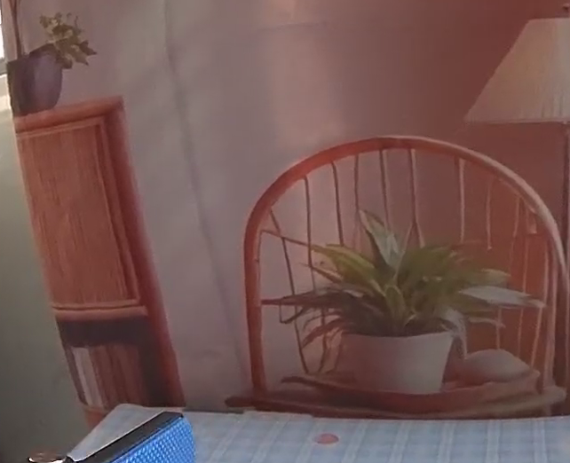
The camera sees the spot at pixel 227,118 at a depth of 817 mm.
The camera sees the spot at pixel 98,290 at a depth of 940 mm.
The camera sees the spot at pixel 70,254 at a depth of 939 mm.
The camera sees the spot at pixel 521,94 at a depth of 709 mm.
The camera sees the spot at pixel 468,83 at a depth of 723 mm.
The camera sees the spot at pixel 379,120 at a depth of 764 mm.
